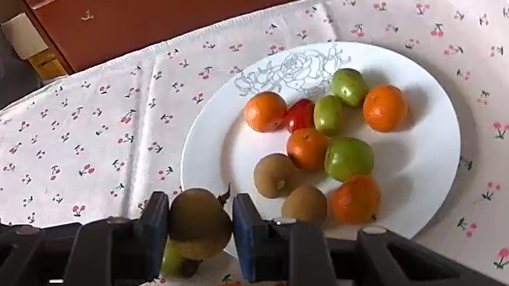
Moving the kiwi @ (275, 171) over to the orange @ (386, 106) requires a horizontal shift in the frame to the right.
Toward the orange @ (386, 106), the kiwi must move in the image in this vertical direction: up.
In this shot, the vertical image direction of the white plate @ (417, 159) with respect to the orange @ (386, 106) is down.
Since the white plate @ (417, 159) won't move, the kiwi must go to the right in the image to meet it.
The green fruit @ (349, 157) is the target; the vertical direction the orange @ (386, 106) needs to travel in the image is down.
